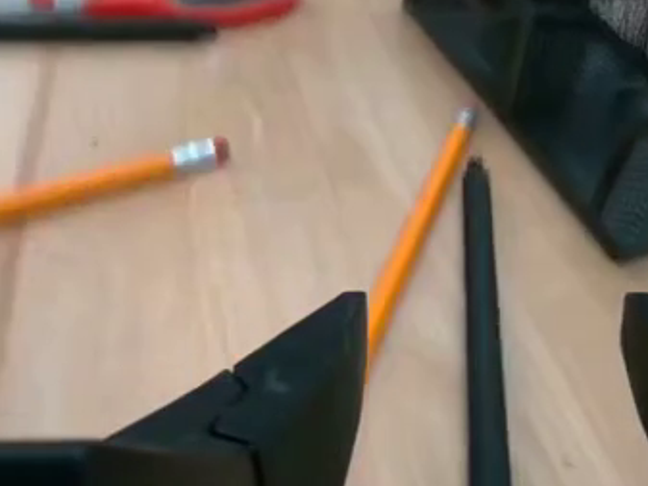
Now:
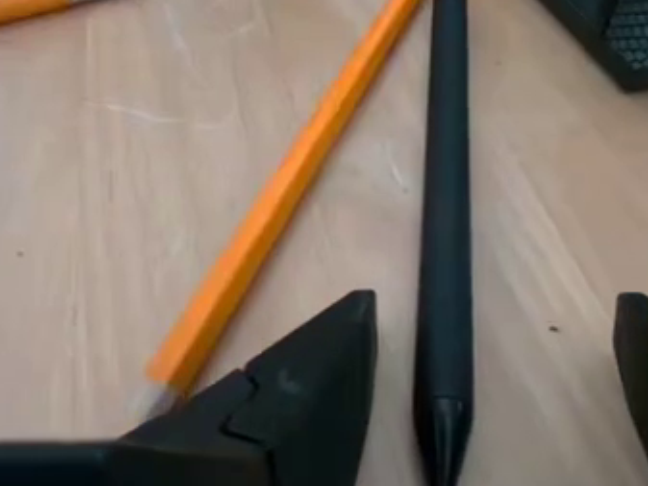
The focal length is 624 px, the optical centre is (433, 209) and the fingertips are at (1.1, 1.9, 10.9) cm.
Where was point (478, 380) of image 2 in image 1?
out of view
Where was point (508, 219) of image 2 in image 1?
[531, 374]
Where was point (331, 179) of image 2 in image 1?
[393, 335]
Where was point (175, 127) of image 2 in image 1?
[268, 284]
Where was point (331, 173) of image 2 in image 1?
[392, 330]
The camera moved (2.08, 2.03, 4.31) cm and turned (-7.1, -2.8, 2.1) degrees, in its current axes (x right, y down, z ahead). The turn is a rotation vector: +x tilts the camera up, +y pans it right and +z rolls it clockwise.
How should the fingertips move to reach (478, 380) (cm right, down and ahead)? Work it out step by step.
Match in image 1: out of view, so can't triangulate
Estimated depth ≈ 10.9 cm
Right of the camera = (x - centre x) · depth / focal length = (478 - 433) · 10.9 / 624 = 0.8 cm
Down from the camera = (y - centre y) · depth / focal length = (380 - 209) · 10.9 / 624 = 3.0 cm
Offset = (right, down, depth) - fingertips = (0.8, 3.0, 10.9) - (1.1, 1.9, 10.9) = (-0.3, 1.1, 0.0) cm
Would closing now pinch that exact spot? maybe
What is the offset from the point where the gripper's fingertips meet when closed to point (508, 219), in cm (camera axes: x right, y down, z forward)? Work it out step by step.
Match in image 1: (531, 374)
Lens distortion: small
Without the rotation = (531, 374) rotated by (7.1, 2.8, -2.1) degrees = (564, 290)
Shift in y = 290 - 219 = 71 px
Pixels from centre = 290 - 209 = 81 px
Depth = (focal length · move down - pixels from centre · move ahead) / shift = (624 · 2.03 - 81 · 4.31) / 71 = (1266.72 - 349.11) / 71 = 917.61 / 71 = 12.9 cm
Right of the camera = (x - centre x) · depth / focal length = (508 - 433) · 12.9 / 624 = 1.6 cm
Down from the camera = (y - centre y) · depth / focal length = (219 - 209) · 12.9 / 624 = 0.2 cm
Offset = (right, down, depth) - fingertips = (1.6, 0.2, 12.9) - (1.1, 1.9, 10.9) = (0.5, -1.7, 2.0) cm
Would closing now pinch that exact spot? no
